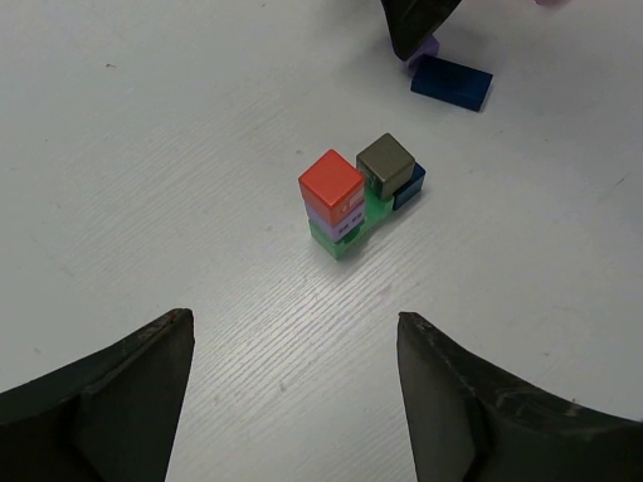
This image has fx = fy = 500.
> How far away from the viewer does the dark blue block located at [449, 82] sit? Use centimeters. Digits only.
40.1
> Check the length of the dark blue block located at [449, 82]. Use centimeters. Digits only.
5.9
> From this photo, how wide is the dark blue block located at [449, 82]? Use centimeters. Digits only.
3.2
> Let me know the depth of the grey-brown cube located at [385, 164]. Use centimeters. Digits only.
33.1
